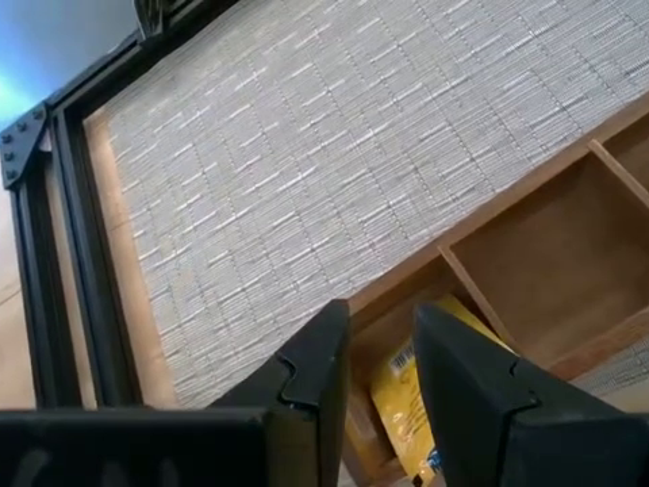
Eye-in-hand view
### Ignoring left-right and up-down, how far ahead of the fingers along the gripper's axis is the yellow sachet located at (406,395)?
7 cm

### In the wrist cam, what up/down offset separates the end effector's pointing axis from the yellow sachet located at (406,395)?
Down by 8 cm

### Tell me which way, left or right, the TCP should go for the yellow sachet located at (406,395).
Right

